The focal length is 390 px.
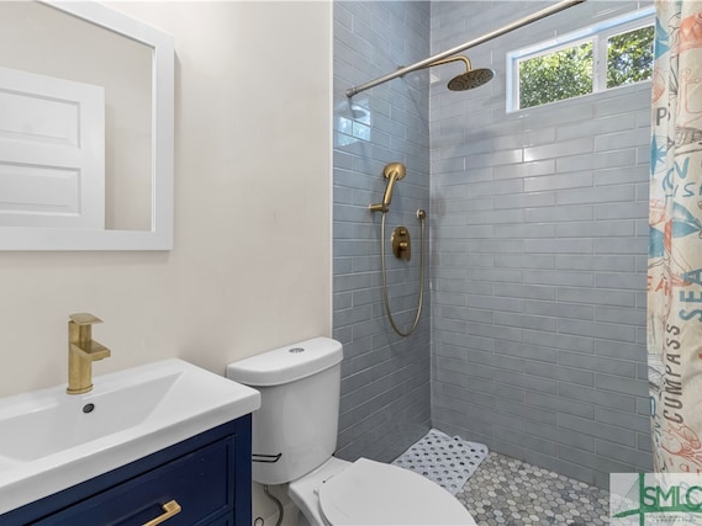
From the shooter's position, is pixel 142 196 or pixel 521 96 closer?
pixel 142 196

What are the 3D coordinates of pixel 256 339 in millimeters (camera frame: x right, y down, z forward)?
(-332, 267, 1334)

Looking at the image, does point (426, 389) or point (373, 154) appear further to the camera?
point (426, 389)

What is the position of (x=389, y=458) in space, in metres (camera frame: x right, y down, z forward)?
(0.20, 1.03, 2.02)

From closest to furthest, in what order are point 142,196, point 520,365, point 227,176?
point 142,196 → point 227,176 → point 520,365

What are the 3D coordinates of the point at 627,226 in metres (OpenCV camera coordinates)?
(1.23, -0.16, 1.75)

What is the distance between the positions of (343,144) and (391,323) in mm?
896

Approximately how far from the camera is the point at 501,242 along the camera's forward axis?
2.08 m

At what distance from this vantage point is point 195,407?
0.80m

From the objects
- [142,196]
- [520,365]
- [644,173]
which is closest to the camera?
[142,196]

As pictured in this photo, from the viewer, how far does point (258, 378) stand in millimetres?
1165

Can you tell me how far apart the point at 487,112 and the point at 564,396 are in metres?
1.51

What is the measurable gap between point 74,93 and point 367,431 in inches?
67.9

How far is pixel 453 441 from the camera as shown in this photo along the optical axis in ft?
7.33

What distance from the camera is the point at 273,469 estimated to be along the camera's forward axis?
1.22 meters

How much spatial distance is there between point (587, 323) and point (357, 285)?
1.12 metres

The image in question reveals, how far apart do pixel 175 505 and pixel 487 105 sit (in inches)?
85.8

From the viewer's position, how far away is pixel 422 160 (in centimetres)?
223

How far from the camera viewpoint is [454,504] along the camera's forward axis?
1.13 m

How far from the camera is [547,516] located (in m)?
1.69

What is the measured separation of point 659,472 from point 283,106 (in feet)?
5.24

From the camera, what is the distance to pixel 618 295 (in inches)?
70.3
